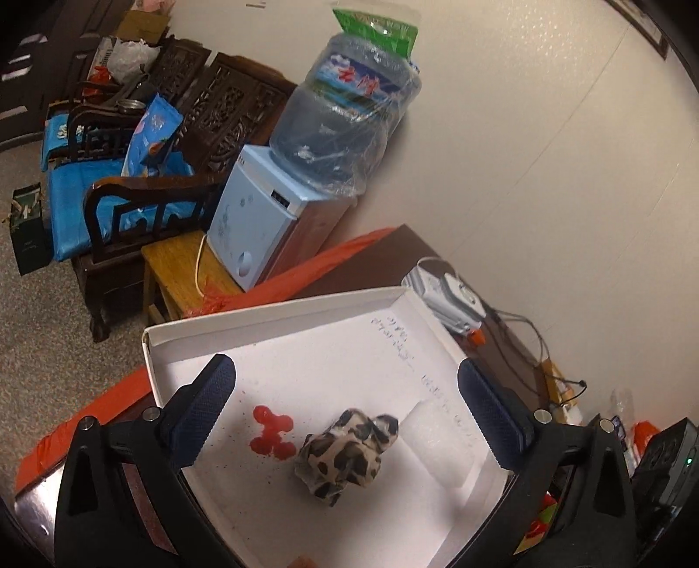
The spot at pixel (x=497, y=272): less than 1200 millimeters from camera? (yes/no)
Yes.
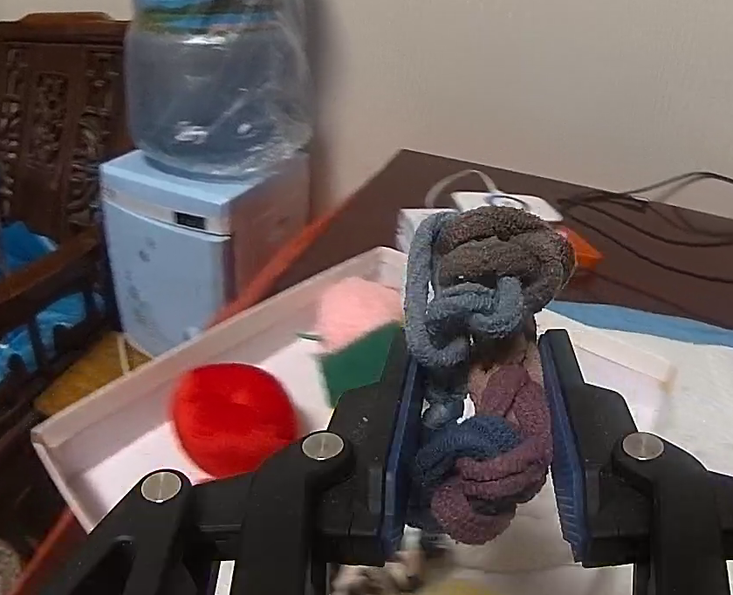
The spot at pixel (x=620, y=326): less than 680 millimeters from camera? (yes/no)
Yes.
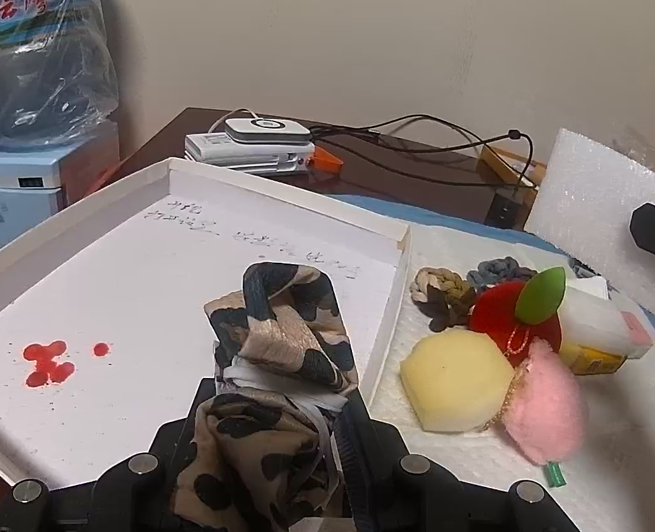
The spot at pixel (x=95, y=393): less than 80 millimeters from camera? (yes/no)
No.
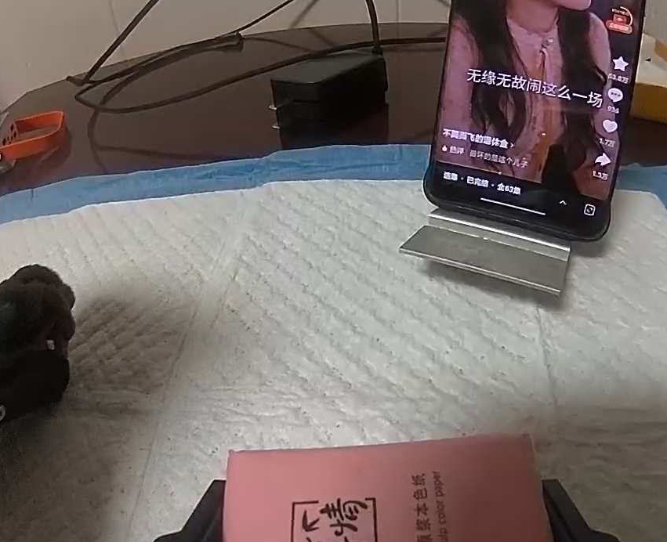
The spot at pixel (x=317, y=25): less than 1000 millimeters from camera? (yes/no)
Yes.
